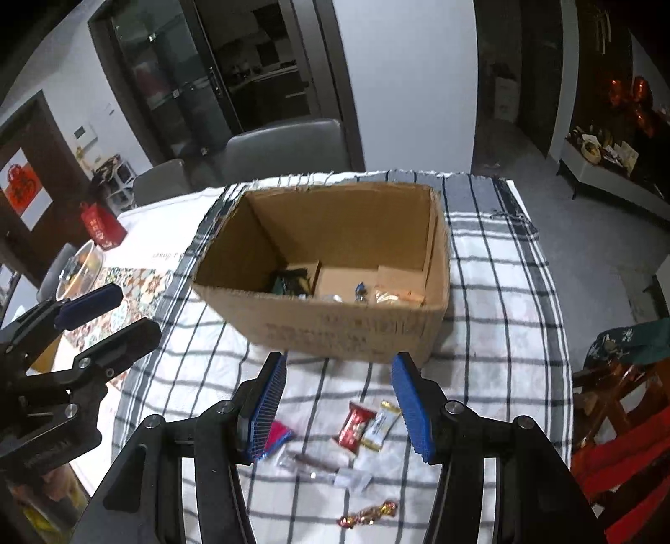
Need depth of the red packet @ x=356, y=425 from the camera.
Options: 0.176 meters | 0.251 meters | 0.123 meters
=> 0.251 meters
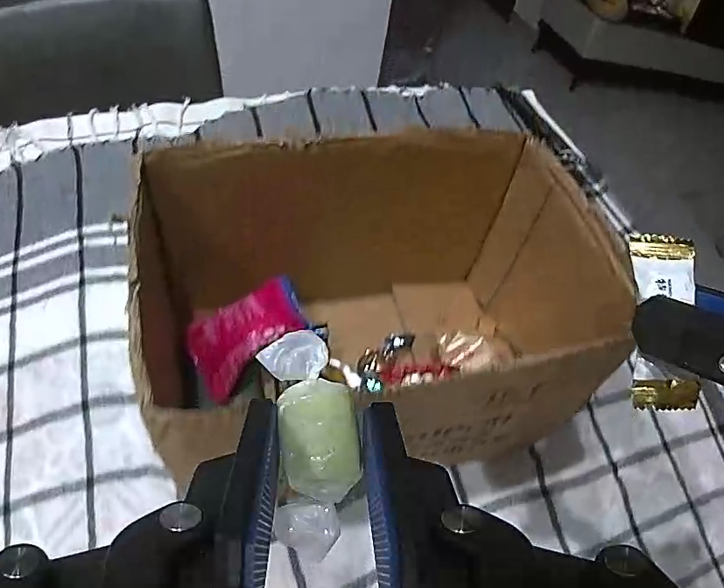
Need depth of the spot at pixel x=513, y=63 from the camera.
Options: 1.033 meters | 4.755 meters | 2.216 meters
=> 2.216 meters
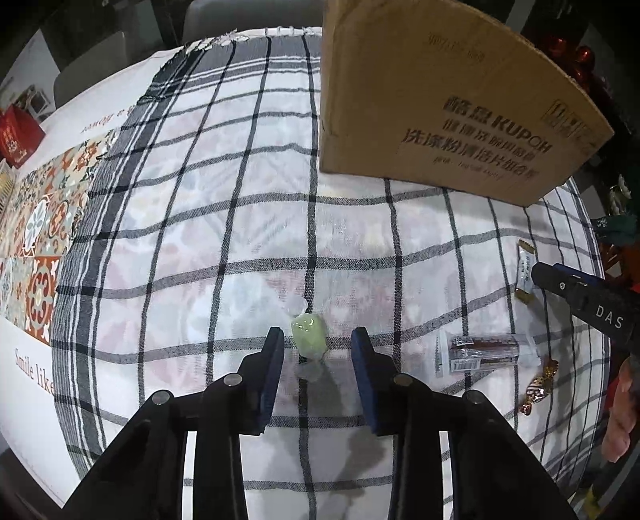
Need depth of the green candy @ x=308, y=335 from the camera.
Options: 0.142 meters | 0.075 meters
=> 0.142 meters
